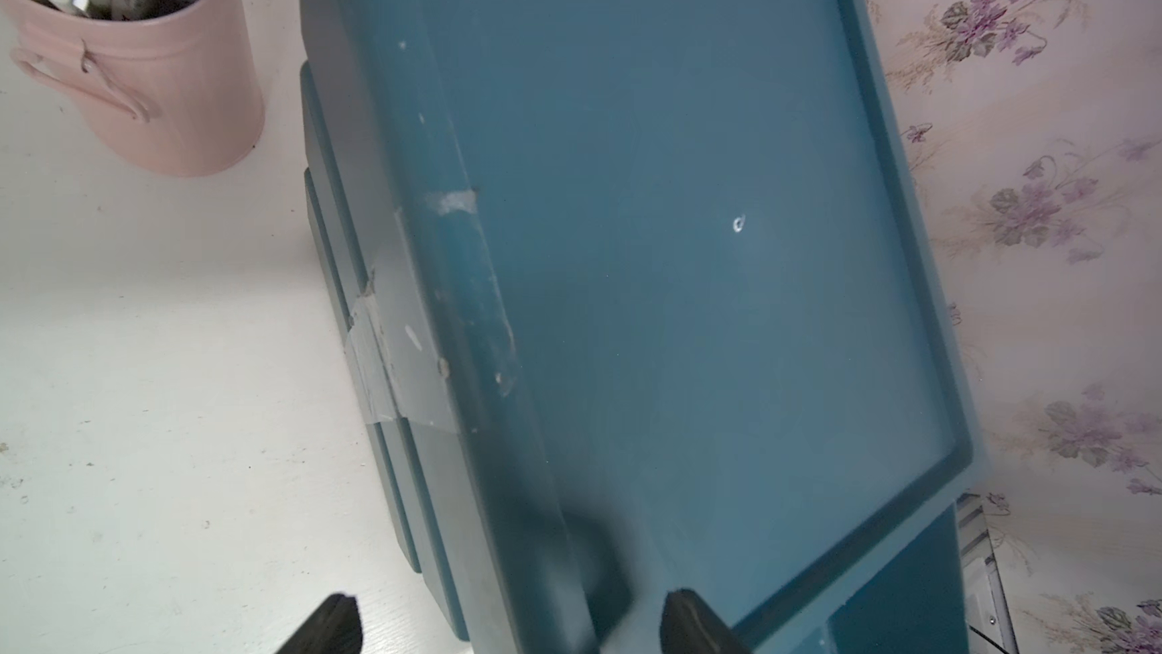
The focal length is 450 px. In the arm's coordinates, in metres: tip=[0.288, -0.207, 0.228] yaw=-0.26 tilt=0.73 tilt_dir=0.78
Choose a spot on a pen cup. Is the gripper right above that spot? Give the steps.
Pen cup: at (159, 84)
Spot straight below the gripper: (515, 612)
Gap right in the picture ≈ -0.110 m
Gap up in the picture ≈ 0.175 m
Picture right, in the arm's axes = (cos(yaw), sin(yaw)) = (cos(-0.26), sin(-0.26)) = (0.966, -0.257)
Picture up, in the arm's axes = (-sin(yaw), cos(yaw)) = (0.257, 0.966)
Move = gap right × picture right + gap up × picture up = -0.110 × (0.966, -0.257) + 0.175 × (0.257, 0.966) = (-0.061, 0.197) m
Target = tip + move = (0.288, -0.207) + (-0.061, 0.197) = (0.227, -0.010) m
Distance to move = √((-0.061)² + 0.197²) = 0.206 m
Lined up (within 0.02 m)? 0.206 ≥ 0.02, so no
